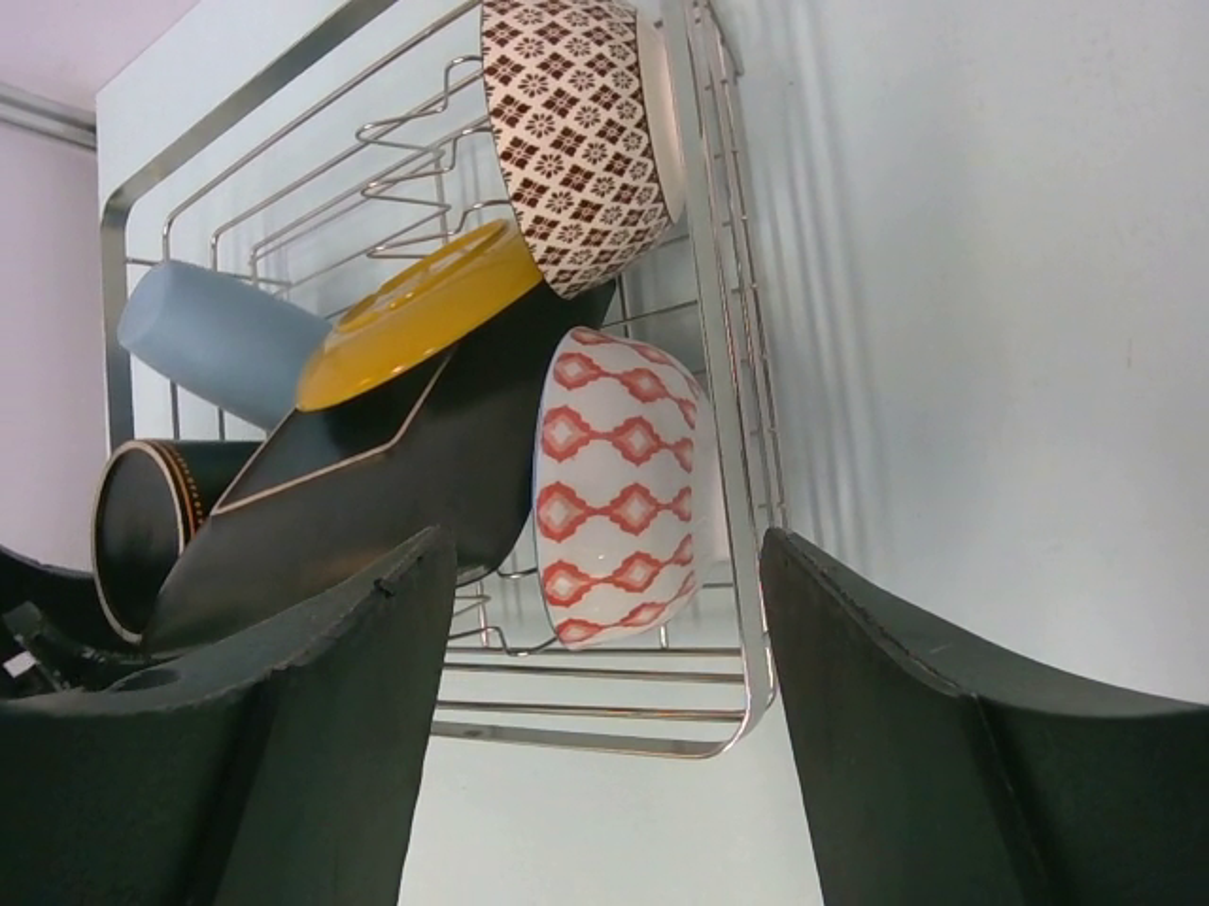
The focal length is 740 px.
The length of the red-and-white patterned bowl located at (614,491) is about 97 mm.
Judging by eye, the brown-patterned bowl located at (567,133) is 251 mm from the camera.
The photo places the dark mug located at (144,527) at a depth of 343 mm.
